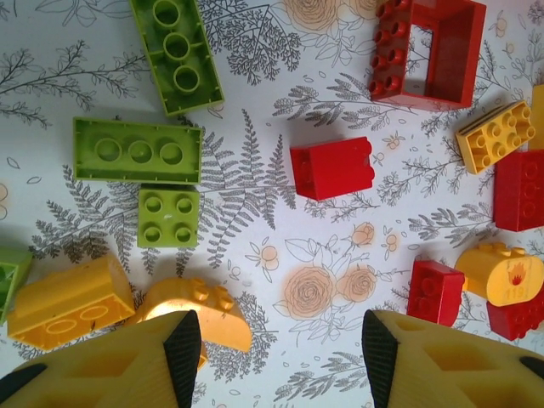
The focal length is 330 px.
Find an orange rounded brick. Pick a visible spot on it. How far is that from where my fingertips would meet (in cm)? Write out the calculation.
Where the fingertips would meet: pixel (281, 325), depth ≈ 9.4 cm
Orange rounded brick: pixel (204, 310), depth ≈ 18.0 cm
Ahead = object depth − fingertip depth = 18.0 − 9.4 = 8.6 cm
Right of the fingertips ≈ -4.0 cm
Down from the fingertips ≈ 2.3 cm
Total distance = √(ahead² + right² + down²) = √(8.6² + (-4.0)² + 2.3²) = 9.8 cm
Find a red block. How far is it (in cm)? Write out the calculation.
Position in the image: (331, 167)
Edges: (293, 176), (369, 164)
Size in pixels = √((369 − 293)² + (176 − 164)²) = 77 px
True size ≈ 4.8 cm
Distance from the camera = focal length × true size ÷ size in pixels = 330 × 4.8 ÷ 77 = 20.6 cm
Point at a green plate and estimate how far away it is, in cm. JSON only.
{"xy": [137, 151], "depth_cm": 17.7}
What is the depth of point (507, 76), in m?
0.27
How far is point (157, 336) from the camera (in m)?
0.07
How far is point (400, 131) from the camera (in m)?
0.24
